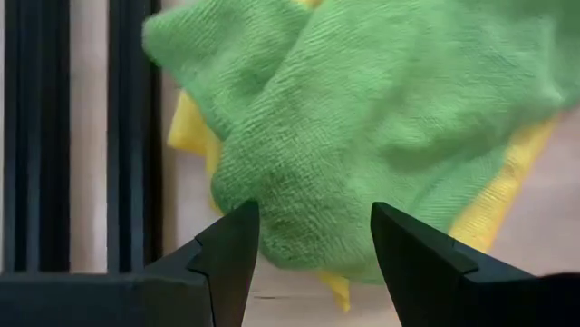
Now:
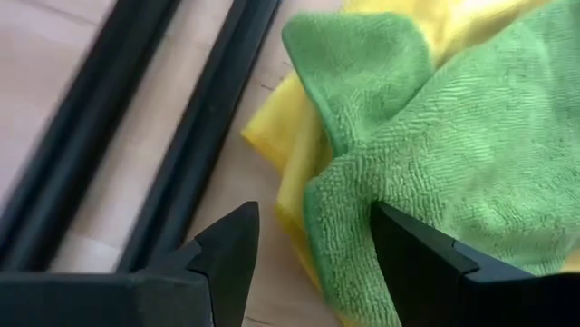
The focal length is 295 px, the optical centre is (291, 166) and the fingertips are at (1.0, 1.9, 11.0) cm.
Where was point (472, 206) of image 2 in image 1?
[386, 133]
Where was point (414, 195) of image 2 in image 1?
[314, 149]
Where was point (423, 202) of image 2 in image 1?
[326, 152]
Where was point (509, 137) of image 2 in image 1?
[407, 52]
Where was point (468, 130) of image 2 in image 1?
[357, 63]
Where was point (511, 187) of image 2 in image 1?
[429, 97]
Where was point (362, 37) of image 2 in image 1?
[212, 20]
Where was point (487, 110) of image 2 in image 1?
[371, 35]
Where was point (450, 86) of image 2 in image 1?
[315, 30]
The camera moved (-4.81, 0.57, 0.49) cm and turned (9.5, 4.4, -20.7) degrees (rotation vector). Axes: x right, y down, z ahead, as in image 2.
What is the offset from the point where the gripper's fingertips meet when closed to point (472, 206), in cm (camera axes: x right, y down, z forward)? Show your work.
Match in image 1: (386, 133)
Lens distortion: small
With the camera's turn undone = (386, 133) rotated by (-9.5, -4.4, 20.7) degrees = (359, 212)
Shift in x = 359 - 472 = -113 px
Pixels from centre = 359 - 291 = 68 px
Depth = (focal length × move right - pixels from centre × move ahead) / shift = (295 × (-4.81) - 68 × 0.49) / (-113) = (-1418.95 - 33.32) / (-113) = -1452.27 / (-113) = 12.9 cm
Right of the camera = (x - centre x) × depth / focal length = (472 - 291) × 12.9 / 295 = 7.9 cm
Down from the camera = (y - centre y) × depth / focal length = (206 - 166) × 12.9 / 295 = 1.7 cm
From the fingertips = (right, down, depth) - fingertips = (7.9, 1.7, 12.9) - (1.0, 1.9, 11.0) = (6.9, -0.2, 1.9) cm
Between the fingers? no
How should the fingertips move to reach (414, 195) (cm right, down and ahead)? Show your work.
Match in image 1: (314, 149)
Lens distortion: small
With the camera's turn undone = (314, 149) rotated by (-9.5, -4.4, 20.7) degrees = (288, 202)
Shift in x = 288 - 414 = -126 px
Pixels from centre = 288 - 291 = -3 px
Depth = (focal length × move right - pixels from centre × move ahead) / shift = (295 × (-4.81) - (-3) × 0.49) / (-126) = (-1418.95 - (-1.47)) / (-126) = -1417.48 / (-126) = 11.2 cm
Right of the camera = (x - centre x) × depth / focal length = (414 - 291) × 11.2 / 295 = 4.7 cm
Down from the camera = (y - centre y) × depth / focal length = (195 - 166) × 11.2 / 295 = 1.1 cm
From the fingertips = (right, down, depth) - fingertips = (4.7, 1.1, 11.2) - (1.0, 1.9, 11.0) = (3.7, -0.8, 0.2) cm
Between the fingers? maybe
